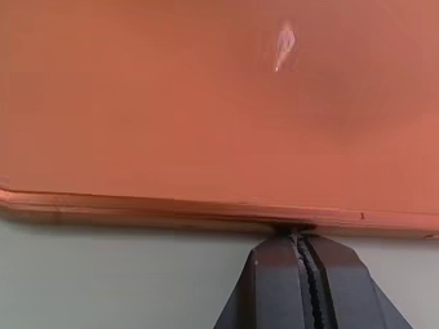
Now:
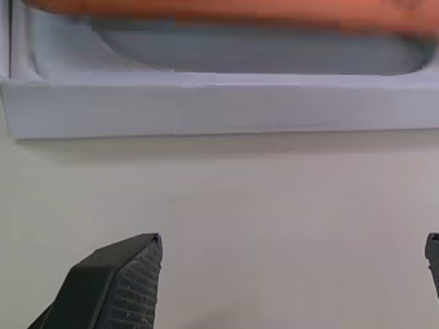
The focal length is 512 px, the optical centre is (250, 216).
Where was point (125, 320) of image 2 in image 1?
on the gripper
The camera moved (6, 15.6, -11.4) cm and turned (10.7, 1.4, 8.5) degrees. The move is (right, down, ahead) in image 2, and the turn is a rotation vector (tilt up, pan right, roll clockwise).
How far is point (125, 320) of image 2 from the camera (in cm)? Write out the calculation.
Match in image 1: it moves with the camera, so can't triangulate
Estimated depth ≈ 7.6 cm
